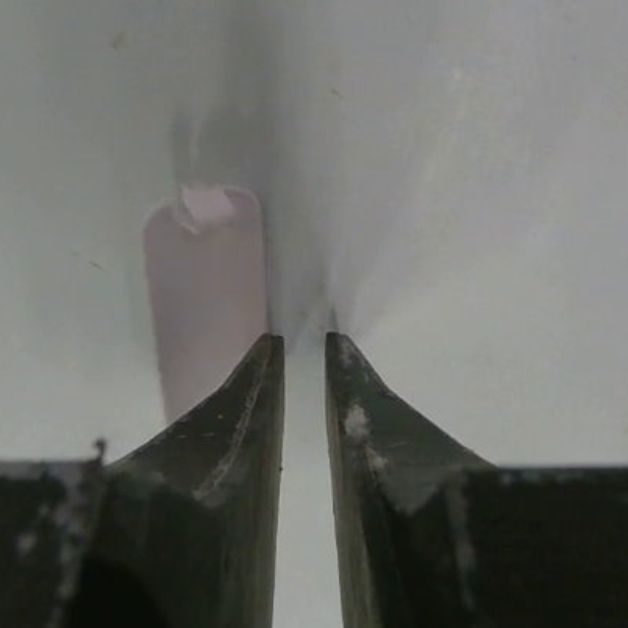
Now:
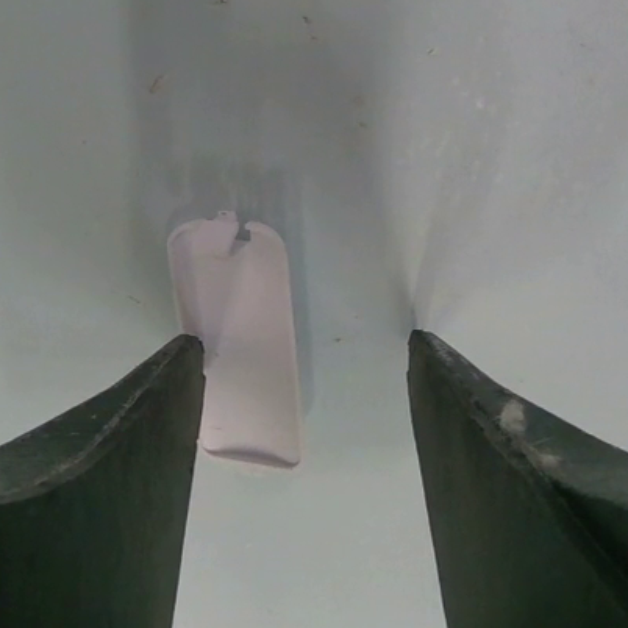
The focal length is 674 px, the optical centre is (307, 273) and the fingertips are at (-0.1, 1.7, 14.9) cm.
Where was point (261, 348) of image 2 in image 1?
[229, 332]
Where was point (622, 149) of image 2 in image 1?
[602, 128]
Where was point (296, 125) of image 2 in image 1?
[268, 90]
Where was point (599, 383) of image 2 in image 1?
[567, 370]
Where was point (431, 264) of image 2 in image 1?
[397, 243]
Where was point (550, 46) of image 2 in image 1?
[533, 16]
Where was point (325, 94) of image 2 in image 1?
[298, 58]
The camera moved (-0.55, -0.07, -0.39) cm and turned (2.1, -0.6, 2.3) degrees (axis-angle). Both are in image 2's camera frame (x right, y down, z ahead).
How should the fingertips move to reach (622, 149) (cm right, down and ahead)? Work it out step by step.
In image 1: (602, 128)
Lens distortion: small
Corrected for the turn = (602, 128) rotated by (-2.1, 0.6, -2.3) degrees = (603, 141)
Shift in x = 603 - 622 = -19 px
Pixels from centre = 603 - 307 = 296 px
Depth = (focal length * move right - pixels from centre * move ahead) / shift = (674 * (-0.55) - 296 * (-0.39)) / (-19) = (-370.7 - (-115.44)) / (-19) = -255.26 / (-19) = 13.4 cm
Right of the camera = (x - centre x) * depth / focal length = (622 - 307) * 13.4 / 674 = 6.3 cm
Down from the camera = (y - centre y) * depth / focal length = (149 - 273) * 13.4 / 674 = -2.5 cm
From the fingertips = (right, down, depth) - fingertips = (6.3, -2.5, 13.4) - (-0.1, 1.7, 14.9) = (6.4, -4.2, -1.5) cm
Between the fingers? no
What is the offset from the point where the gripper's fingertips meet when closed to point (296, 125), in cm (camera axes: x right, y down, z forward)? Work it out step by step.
In image 1: (268, 90)
Lens distortion: small
Corrected for the turn = (268, 90) rotated by (-2.1, 0.6, -2.3) degrees = (269, 118)
Shift in x = 269 - 296 = -27 px
Pixels from centre = 269 - 307 = -38 px
Depth = (focal length * move right - pixels from centre * move ahead) / shift = (674 * (-0.55) - (-38) * (-0.39)) / (-27) = (-370.7 - 14.82) / (-27) = -385.52 / (-27) = 14.3 cm
Right of the camera = (x - centre x) * depth / focal length = (296 - 307) * 14.3 / 674 = -0.2 cm
Down from the camera = (y - centre y) * depth / focal length = (125 - 273) * 14.3 / 674 = -3.1 cm
From the fingertips = (right, down, depth) - fingertips = (-0.2, -3.1, 14.3) - (-0.1, 1.7, 14.9) = (-0.1, -4.8, -0.6) cm
Between the fingers? no
